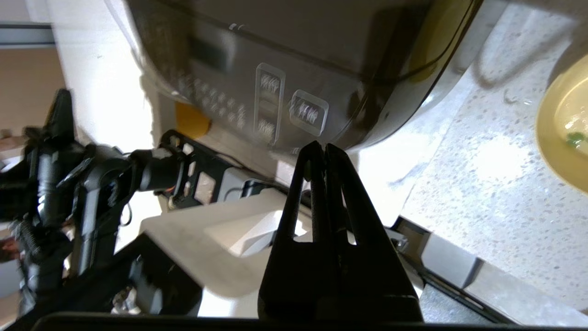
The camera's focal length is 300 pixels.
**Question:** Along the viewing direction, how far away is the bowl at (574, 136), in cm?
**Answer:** That's 23.5 cm.

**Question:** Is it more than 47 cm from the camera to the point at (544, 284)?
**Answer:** No

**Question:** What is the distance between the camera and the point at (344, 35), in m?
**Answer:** Roughly 0.136 m from the viewpoint.

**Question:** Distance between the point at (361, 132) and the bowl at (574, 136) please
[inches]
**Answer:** Around 8.2 in, point to point.

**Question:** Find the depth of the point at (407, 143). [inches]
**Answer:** Estimated at 12.8 in.

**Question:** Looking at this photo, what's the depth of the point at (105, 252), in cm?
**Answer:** Its depth is about 51.6 cm.

